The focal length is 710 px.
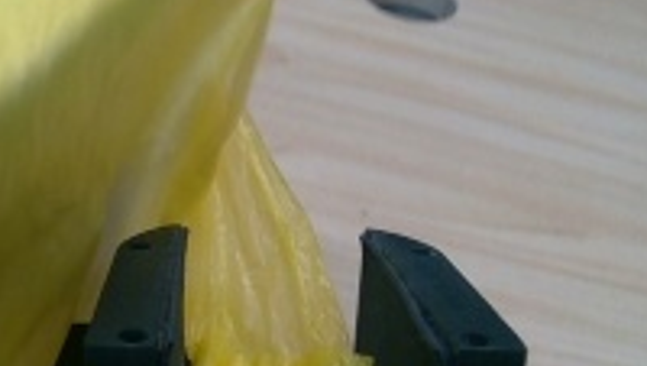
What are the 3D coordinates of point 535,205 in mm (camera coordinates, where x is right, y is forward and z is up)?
(80, 286, -9)

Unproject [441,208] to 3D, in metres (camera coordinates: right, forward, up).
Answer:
(0.043, 0.275, -0.010)

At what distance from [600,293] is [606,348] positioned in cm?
2.4

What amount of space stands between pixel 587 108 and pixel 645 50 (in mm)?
74

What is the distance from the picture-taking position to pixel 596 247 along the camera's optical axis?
0.900 ft

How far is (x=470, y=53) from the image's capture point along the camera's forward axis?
36.3 cm

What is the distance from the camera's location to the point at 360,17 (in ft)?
1.23

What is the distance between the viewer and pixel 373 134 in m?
0.30

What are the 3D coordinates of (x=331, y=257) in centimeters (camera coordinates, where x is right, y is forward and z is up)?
(0.2, 24.6, -2.6)

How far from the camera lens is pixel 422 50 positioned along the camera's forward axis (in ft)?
1.17

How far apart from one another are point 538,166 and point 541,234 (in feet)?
0.13

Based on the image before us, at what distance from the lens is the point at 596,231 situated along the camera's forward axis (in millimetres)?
281

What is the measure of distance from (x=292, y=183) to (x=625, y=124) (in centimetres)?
16.1

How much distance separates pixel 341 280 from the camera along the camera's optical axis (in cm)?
23.9

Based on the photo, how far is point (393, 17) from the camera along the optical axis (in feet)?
1.24

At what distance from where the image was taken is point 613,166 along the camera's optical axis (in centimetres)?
31.3
